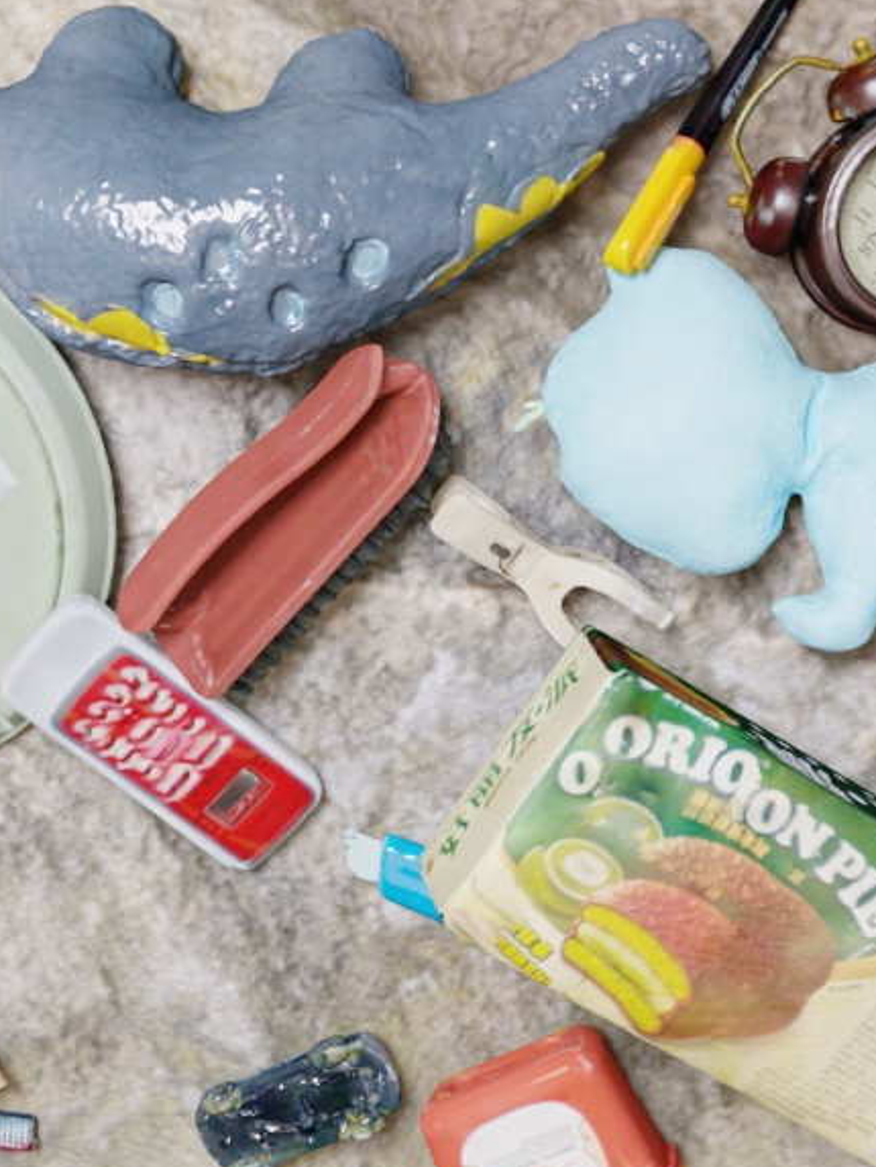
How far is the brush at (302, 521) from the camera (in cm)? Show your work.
Edge pixels: (429, 375), (164, 653)
Physical size across the view ≈ 14.5 cm
Size in the image = sqrt((429 - 164)^2 + (653 - 375)^2) = 384 px
Focal length ≈ 1870 px
Distance from the camera = focal length * physical size / size in the image = 1870 * 14.5 / 384 = 70.6 cm
